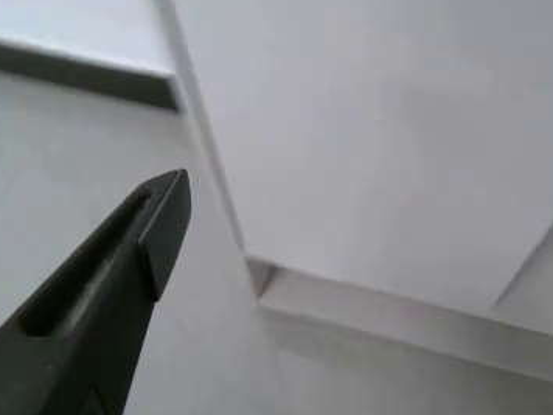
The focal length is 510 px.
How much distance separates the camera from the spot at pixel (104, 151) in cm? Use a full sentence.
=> The distance from the camera to the spot at pixel (104, 151) is 83.1 centimeters.
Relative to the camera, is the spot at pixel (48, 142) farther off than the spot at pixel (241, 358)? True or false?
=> True
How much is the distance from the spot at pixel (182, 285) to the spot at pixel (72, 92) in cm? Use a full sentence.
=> In the real scene, the spot at pixel (182, 285) and the spot at pixel (72, 92) are separated by 39.4 centimeters, point to point.
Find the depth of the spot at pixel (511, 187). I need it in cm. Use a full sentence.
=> In this image, the depth of the spot at pixel (511, 187) is roughly 33.3 centimeters.
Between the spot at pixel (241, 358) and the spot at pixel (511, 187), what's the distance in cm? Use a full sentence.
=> Measured point to point, the spot at pixel (241, 358) and the spot at pixel (511, 187) are 43.6 centimeters apart.
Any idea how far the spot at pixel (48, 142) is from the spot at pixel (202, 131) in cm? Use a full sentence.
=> A straight line from the spot at pixel (48, 142) to the spot at pixel (202, 131) would be 55.8 centimeters long.
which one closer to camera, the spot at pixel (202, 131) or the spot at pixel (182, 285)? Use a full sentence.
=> Of the two, the spot at pixel (202, 131) and the spot at pixel (182, 285), the one nearest the camera is the spot at pixel (202, 131).
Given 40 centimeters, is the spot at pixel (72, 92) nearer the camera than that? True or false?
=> False
